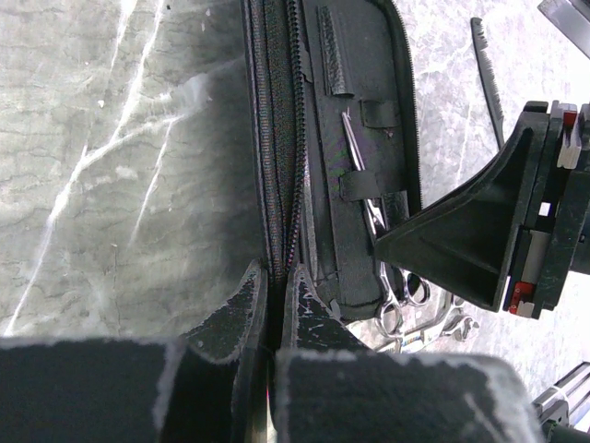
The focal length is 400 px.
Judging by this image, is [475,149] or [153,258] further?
[475,149]

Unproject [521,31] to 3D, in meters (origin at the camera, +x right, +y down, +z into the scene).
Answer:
(0.302, -0.253, 0.523)

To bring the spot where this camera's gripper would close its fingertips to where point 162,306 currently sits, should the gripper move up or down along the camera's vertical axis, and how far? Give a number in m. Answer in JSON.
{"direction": "down", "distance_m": 0.019}

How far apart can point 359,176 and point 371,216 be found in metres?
0.03

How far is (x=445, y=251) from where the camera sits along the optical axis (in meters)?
0.22

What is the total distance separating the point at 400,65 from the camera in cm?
28.7

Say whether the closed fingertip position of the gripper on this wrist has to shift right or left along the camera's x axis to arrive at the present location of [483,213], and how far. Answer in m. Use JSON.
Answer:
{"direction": "right", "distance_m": 0.100}

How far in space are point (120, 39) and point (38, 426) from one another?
0.577ft

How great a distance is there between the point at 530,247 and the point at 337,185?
0.360ft

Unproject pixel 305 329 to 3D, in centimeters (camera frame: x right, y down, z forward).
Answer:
(0.2, 2.3, 8.4)

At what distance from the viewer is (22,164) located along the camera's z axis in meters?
0.14

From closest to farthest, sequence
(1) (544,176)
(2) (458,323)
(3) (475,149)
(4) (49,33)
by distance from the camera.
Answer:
(4) (49,33) < (1) (544,176) < (2) (458,323) < (3) (475,149)

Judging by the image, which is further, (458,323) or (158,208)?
(458,323)

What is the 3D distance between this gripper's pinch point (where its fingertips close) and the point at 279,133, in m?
0.05

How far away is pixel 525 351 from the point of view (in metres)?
0.47

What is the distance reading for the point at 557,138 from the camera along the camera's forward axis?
6.66 inches

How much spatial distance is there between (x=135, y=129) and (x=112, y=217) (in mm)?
39

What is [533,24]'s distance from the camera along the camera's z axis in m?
0.56

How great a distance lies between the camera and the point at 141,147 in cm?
17.3

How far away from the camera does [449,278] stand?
0.22 m

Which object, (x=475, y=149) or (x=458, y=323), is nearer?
(x=458, y=323)

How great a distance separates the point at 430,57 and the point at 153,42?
25.9 cm

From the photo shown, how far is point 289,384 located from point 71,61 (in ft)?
0.55

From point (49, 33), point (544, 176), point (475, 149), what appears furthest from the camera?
point (475, 149)

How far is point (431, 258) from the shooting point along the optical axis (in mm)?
228

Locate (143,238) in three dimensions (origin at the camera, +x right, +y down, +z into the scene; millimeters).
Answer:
(-65, 7, 171)

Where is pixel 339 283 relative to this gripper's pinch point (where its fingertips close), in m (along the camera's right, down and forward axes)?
(0.031, 0.020, 0.094)
